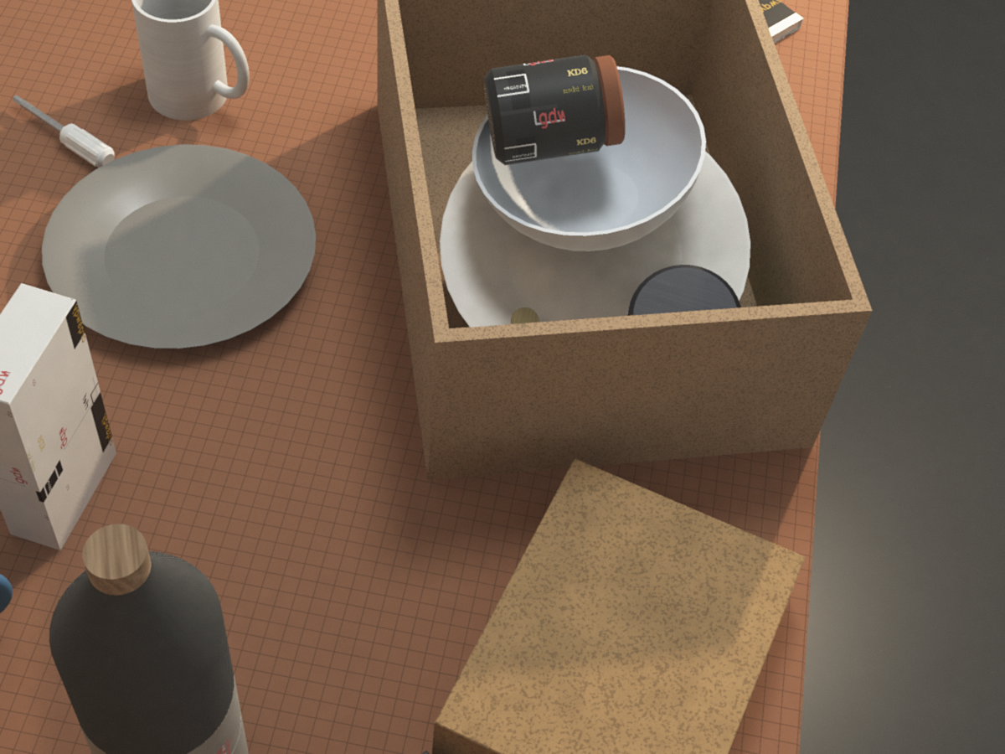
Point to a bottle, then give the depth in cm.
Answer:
[146,653], 72.8 cm

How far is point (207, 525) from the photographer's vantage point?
1.066 metres

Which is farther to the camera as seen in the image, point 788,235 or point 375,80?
point 375,80

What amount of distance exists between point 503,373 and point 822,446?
1.298m

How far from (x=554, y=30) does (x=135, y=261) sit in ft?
1.338

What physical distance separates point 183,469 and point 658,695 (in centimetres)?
39.0

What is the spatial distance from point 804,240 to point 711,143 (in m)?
0.243

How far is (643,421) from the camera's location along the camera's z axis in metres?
1.079

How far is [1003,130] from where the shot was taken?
8.653 feet

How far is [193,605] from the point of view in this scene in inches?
29.46

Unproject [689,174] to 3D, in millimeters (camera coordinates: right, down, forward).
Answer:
(144, -156, 1139)

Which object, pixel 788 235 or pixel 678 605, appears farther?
pixel 788 235

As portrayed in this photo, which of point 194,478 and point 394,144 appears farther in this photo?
point 394,144

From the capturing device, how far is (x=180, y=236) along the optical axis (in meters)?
1.219

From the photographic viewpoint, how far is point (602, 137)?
1.117 m

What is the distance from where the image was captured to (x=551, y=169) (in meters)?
1.200

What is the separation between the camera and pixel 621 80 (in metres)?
1.183

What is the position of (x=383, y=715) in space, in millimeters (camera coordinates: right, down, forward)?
(-80, 227, 991)

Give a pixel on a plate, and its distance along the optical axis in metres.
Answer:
(179, 245), 1.213 metres
